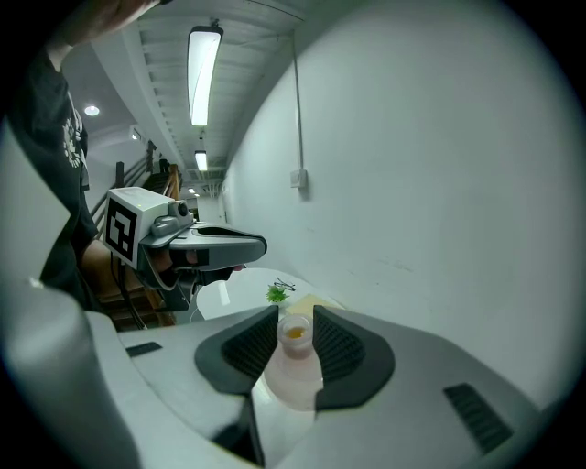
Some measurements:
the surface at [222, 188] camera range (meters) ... 3.680
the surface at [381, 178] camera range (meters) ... 0.355
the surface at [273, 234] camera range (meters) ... 1.095
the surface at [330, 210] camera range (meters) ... 0.554
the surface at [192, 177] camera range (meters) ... 3.309
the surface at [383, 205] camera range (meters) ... 0.369
